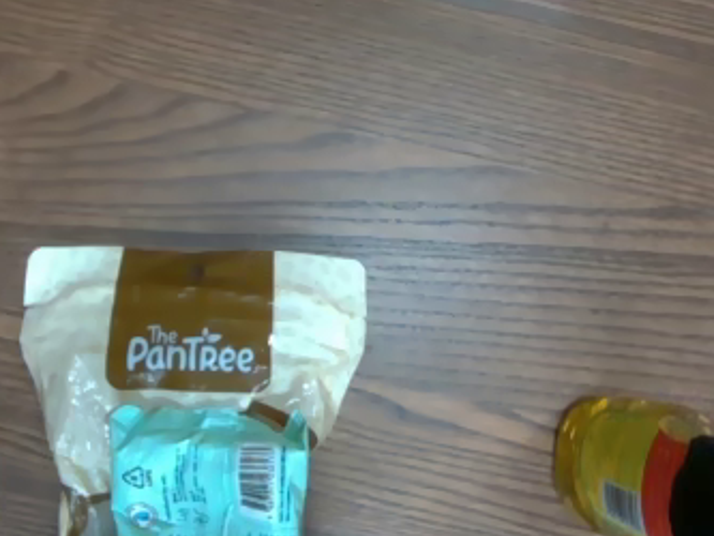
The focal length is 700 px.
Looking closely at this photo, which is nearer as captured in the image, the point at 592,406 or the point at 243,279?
the point at 243,279

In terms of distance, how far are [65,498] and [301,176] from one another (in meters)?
0.180

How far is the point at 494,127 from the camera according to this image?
1.197 feet

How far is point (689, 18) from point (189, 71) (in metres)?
0.275

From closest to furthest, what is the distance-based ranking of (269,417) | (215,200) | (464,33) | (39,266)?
(269,417) < (39,266) < (215,200) < (464,33)

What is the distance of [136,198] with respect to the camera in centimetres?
33.4

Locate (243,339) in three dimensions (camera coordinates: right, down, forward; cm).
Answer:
(-4.9, 3.1, 29.9)

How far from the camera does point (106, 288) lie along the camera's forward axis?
30.4 cm

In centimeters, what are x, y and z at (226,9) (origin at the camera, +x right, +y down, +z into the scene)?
(-6.8, -13.4, 35.0)

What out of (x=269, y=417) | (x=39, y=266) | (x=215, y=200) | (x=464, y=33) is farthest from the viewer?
(x=464, y=33)

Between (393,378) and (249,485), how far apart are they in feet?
0.323

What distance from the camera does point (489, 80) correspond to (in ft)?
1.204

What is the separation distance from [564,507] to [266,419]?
0.528ft

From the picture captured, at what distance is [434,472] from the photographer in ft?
1.127

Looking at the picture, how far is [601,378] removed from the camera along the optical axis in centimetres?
36.0

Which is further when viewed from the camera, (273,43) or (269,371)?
(273,43)

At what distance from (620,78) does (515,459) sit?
0.208m

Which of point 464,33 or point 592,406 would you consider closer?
point 592,406

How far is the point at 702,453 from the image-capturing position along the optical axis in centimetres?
9.3

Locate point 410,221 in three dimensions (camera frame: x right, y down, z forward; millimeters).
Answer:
(26, -24, 353)

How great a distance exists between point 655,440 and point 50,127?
0.304 m

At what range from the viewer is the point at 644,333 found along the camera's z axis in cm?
36.6

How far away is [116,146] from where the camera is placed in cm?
33.5
